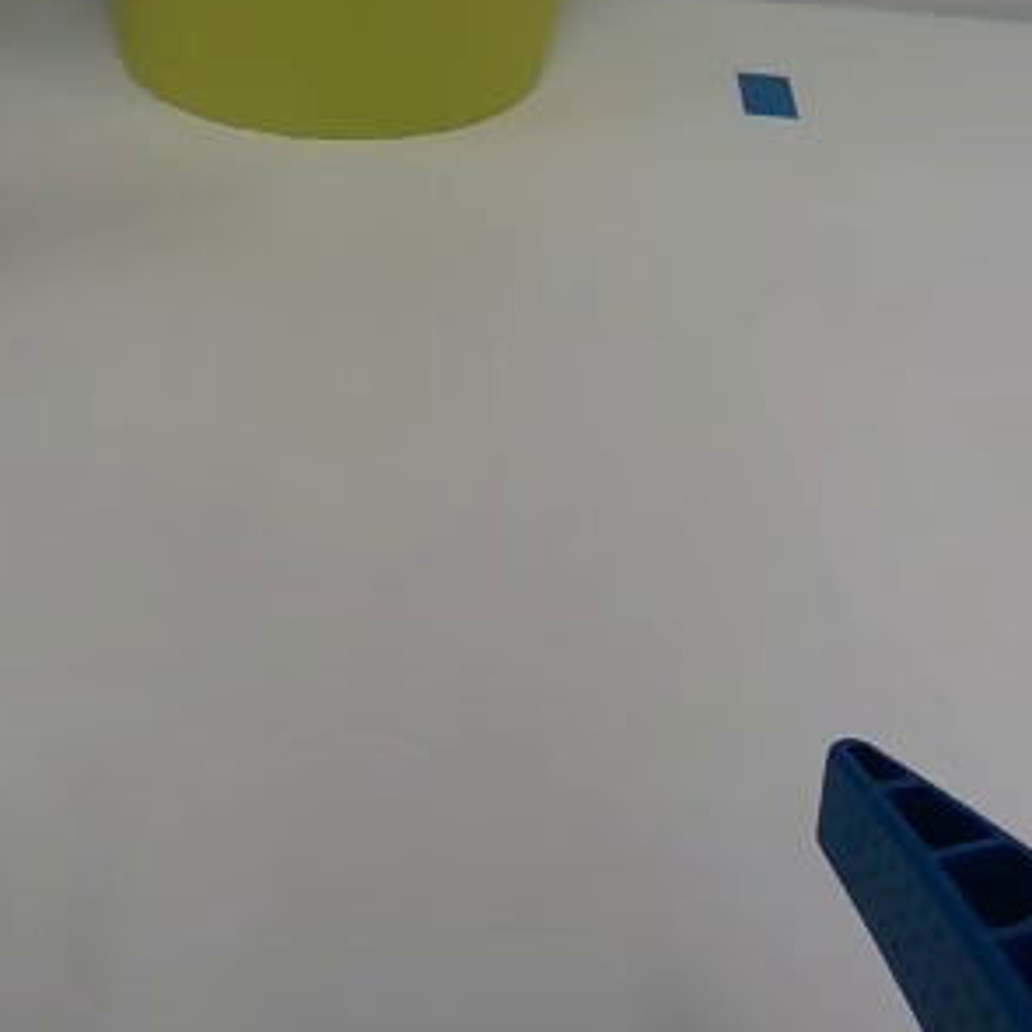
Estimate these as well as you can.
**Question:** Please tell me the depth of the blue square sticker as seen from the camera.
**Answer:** 49.4 cm

